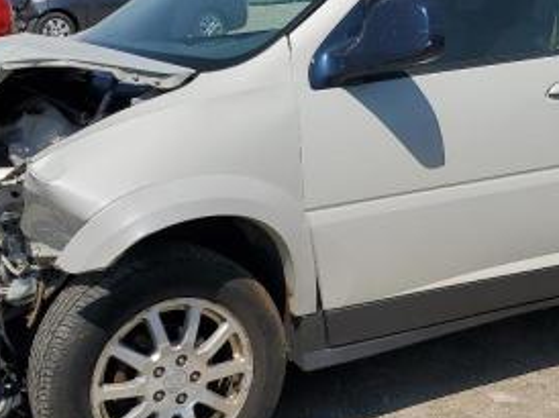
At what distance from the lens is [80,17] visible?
17848 mm

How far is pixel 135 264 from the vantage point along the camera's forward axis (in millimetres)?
3210

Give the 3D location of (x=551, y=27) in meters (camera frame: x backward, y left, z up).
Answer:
(-3.86, -1.00, 0.67)

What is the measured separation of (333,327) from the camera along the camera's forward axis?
358 cm

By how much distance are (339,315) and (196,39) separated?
1137mm

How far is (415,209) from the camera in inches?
141

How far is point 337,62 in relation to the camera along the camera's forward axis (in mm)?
3384

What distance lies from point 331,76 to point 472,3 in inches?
27.9

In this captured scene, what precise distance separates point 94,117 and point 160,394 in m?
0.93

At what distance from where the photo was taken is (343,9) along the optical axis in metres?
3.48

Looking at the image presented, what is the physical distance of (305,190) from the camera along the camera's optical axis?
11.2 ft

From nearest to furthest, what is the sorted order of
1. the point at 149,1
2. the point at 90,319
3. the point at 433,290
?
the point at 90,319 → the point at 433,290 → the point at 149,1

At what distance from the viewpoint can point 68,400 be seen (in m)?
3.17

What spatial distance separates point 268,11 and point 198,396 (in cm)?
135

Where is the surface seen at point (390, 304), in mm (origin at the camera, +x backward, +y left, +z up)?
(-3655, -383, -329)

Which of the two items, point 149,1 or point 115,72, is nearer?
point 115,72

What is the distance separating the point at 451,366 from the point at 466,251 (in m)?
0.84

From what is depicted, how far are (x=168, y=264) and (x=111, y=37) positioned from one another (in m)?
1.30

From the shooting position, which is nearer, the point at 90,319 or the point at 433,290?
the point at 90,319

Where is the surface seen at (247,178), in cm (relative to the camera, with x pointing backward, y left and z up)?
(-330, 10, 10)

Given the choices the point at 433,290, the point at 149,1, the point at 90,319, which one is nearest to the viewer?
the point at 90,319

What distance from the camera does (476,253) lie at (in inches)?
148

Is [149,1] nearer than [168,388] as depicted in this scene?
No
